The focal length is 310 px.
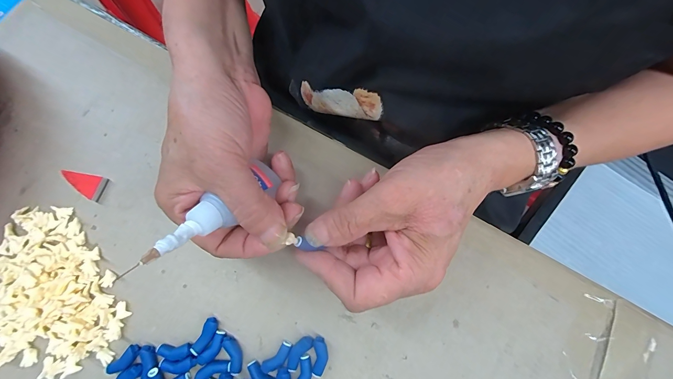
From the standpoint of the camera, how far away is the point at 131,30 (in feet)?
0.94

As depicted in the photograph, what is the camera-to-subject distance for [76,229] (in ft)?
0.75

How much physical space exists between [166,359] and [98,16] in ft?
1.01

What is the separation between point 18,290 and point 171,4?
0.714 feet

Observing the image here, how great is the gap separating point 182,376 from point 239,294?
0.203 feet

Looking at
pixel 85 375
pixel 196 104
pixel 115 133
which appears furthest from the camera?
pixel 115 133

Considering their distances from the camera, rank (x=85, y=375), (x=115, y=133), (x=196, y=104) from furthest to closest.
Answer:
(x=115, y=133)
(x=85, y=375)
(x=196, y=104)

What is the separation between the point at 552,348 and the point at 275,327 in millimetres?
192

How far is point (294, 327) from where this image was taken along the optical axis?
21.5cm

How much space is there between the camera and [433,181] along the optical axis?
163 mm

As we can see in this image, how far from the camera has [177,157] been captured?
6.63 inches

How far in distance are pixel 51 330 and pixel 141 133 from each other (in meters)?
0.15

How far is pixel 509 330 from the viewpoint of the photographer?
8.37 inches

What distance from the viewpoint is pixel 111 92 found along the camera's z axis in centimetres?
26.0

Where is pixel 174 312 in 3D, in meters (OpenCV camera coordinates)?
(-0.116, 0.088, 0.220)

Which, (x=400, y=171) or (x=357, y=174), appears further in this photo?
(x=357, y=174)

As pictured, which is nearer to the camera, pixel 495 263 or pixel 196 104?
pixel 196 104

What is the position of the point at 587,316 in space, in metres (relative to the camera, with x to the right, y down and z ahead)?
(0.179, 0.090, 0.219)

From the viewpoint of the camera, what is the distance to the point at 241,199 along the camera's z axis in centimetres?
16.2

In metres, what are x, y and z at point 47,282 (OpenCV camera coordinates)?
(-0.201, 0.064, 0.213)

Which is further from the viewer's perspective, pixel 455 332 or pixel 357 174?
pixel 357 174

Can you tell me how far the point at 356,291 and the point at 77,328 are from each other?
0.20m

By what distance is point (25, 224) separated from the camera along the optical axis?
0.740ft
